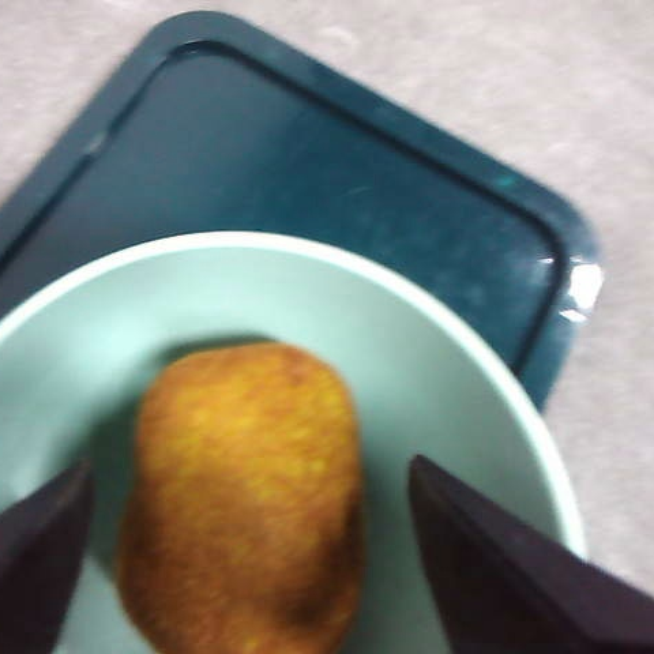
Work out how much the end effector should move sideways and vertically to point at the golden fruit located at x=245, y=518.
Left: 0.002 m, down: 0.005 m.
